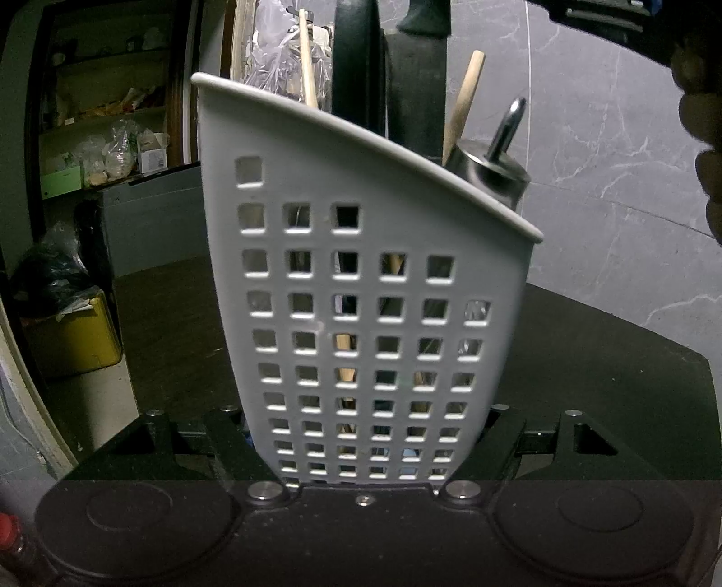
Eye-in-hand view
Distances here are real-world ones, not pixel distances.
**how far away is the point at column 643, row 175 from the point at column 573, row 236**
roughly 0.132 metres

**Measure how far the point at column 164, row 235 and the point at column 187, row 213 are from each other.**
roughly 0.114 metres

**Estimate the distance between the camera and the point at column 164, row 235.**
roughly 0.985 metres

